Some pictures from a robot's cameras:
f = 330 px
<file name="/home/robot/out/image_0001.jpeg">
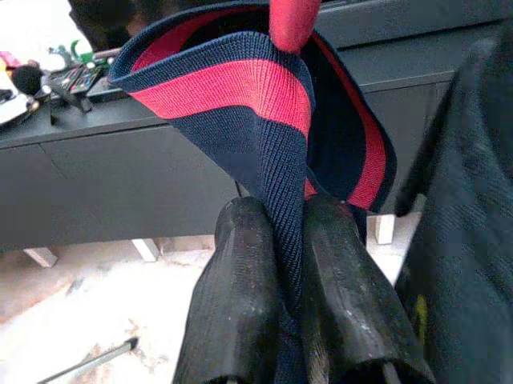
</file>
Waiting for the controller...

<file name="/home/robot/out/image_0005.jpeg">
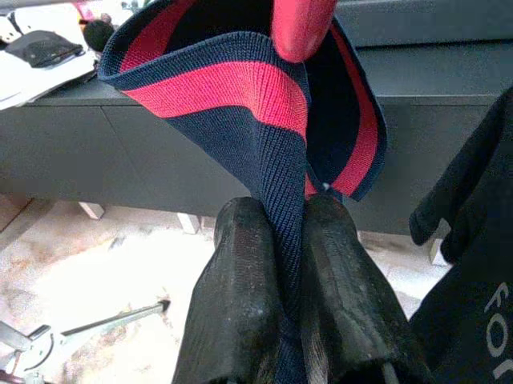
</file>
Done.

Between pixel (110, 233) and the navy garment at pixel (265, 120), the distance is 44.0 in.
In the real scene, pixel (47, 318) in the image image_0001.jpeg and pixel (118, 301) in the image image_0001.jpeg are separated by 8.3 in, point to point.
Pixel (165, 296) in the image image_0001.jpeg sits 36.6 in from the camera.
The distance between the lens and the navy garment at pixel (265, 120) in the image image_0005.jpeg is 2.9 in.
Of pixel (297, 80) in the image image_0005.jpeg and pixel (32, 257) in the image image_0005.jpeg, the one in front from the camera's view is pixel (297, 80) in the image image_0005.jpeg.
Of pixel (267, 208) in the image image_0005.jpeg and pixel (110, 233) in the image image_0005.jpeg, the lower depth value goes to pixel (267, 208) in the image image_0005.jpeg.
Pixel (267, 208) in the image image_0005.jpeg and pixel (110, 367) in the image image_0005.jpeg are 35.5 in apart.
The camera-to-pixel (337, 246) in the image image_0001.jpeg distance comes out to 2.6 in.
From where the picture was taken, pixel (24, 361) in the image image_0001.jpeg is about 33.6 in away.
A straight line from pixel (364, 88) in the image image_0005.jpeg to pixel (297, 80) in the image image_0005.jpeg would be 2.0 in long.
